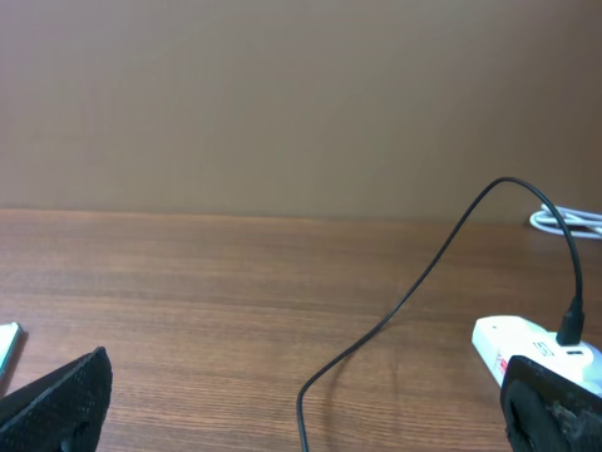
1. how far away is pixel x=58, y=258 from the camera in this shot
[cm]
52.4 centimetres.
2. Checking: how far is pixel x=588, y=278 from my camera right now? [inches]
Estimated at 18.7 inches.
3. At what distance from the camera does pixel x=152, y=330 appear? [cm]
Maybe 39.5 centimetres.
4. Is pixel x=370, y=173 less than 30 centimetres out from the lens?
No.
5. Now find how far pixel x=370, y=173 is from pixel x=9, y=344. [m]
About 0.471 metres.
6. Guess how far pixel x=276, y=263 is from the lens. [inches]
It's about 20.0 inches away.
